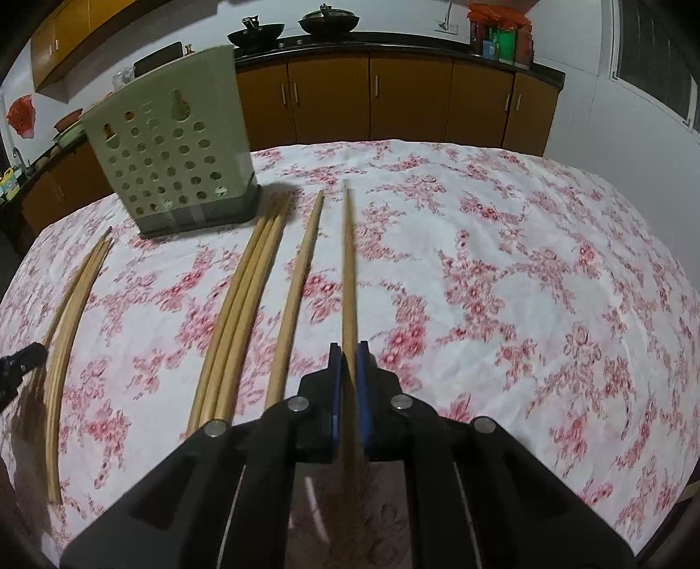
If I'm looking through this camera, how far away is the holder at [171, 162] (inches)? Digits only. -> 6.1
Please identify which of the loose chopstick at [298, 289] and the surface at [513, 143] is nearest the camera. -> loose chopstick at [298, 289]
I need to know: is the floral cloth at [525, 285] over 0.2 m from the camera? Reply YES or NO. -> NO
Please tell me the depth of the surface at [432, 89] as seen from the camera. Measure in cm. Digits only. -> 102.6
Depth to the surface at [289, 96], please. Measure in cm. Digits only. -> 102.6
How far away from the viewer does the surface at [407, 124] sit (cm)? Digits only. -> 118.2
